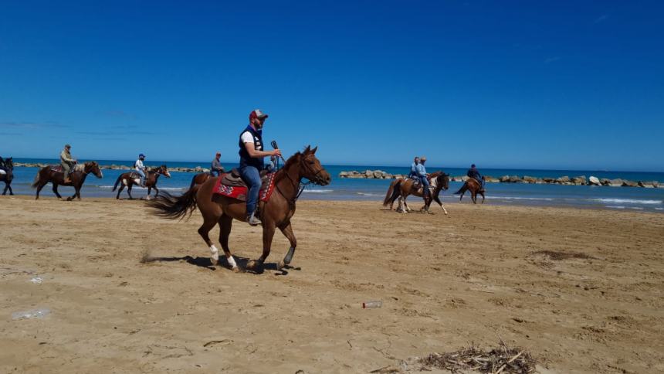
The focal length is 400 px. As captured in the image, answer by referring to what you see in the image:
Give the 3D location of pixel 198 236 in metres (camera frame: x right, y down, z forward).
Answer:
(-3.52, 1.30, 10.57)

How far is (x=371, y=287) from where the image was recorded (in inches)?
251

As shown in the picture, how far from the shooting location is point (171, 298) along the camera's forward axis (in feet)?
17.7

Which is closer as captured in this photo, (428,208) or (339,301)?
(339,301)

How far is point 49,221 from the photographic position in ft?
37.6

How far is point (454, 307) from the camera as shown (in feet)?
18.2

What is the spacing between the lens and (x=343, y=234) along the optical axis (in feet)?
38.7

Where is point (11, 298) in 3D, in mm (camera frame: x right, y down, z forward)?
(-3991, 1391, 4980)

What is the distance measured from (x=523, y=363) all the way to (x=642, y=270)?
20.2 ft

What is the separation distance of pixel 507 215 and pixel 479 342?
15.4 m

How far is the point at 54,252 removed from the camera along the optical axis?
7637 millimetres

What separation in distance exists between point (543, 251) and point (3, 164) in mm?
24959

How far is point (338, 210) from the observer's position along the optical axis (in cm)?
1933

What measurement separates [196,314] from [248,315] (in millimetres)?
617

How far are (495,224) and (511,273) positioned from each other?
25.3 ft

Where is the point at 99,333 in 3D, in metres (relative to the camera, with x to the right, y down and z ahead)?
(-2.42, 1.52, 4.15)

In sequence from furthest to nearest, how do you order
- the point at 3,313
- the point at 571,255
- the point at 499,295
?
the point at 571,255 → the point at 499,295 → the point at 3,313

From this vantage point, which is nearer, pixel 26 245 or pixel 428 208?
pixel 26 245

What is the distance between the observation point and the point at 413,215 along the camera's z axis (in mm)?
18094

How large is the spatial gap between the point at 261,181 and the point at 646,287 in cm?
679

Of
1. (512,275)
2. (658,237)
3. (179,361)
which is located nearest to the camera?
(179,361)

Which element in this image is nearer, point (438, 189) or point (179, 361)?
point (179, 361)

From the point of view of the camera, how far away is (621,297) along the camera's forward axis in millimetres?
6172
